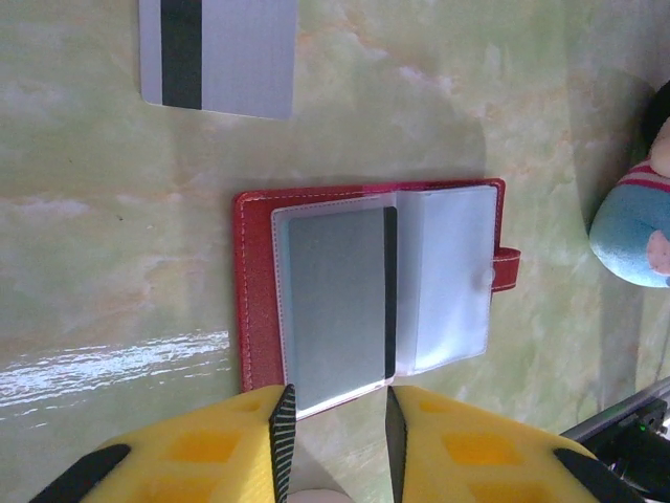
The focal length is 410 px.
- Is the spot at pixel (x=117, y=55) nearer to the point the photo was taken from than the spot at pixel (x=615, y=343)? Yes or no?
- yes
- Camera-to-spot at pixel (x=166, y=355) range (centimeters)?
- roughly 15.3 cm
- Please estimate how far the spot at pixel (x=91, y=121) lies from the spot at pixel (x=166, y=355). Measure in centimeters.
- roughly 8.5 cm
- Measure the straight-line distance from the spot at pixel (x=117, y=55) to the spot at pixel (x=630, y=65). Measure in centimeters.
- roughly 33.8 cm
